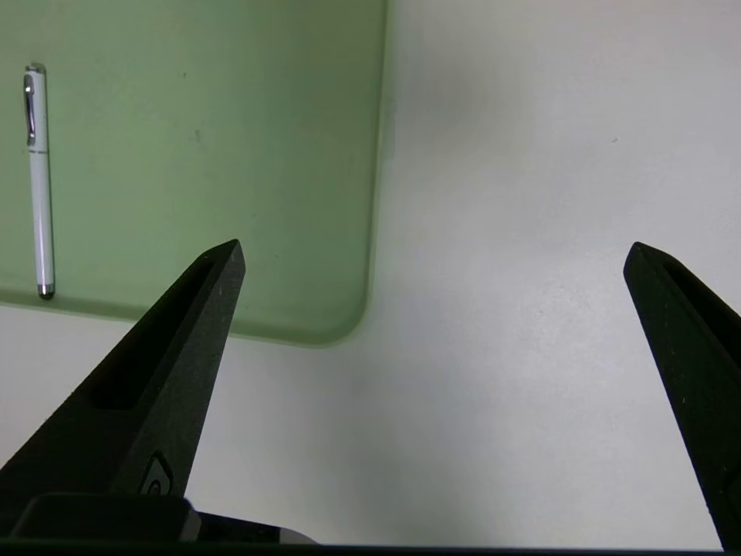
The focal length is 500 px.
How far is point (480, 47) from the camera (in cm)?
26.3
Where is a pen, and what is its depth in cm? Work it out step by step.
Location: (33, 70)
Edges: (34, 63), (43, 298)
Size in the image = √((43 - 34)² + (298 - 63)²) = 235 px
Real size ≈ 13.9 cm
Distance = focal length · real size / size in the image = 500 · 13.9 / 235 = 29.6 cm
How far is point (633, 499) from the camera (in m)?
0.296
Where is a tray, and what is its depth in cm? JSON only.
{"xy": [215, 93], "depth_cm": 28.3}
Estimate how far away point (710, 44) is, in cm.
24.9
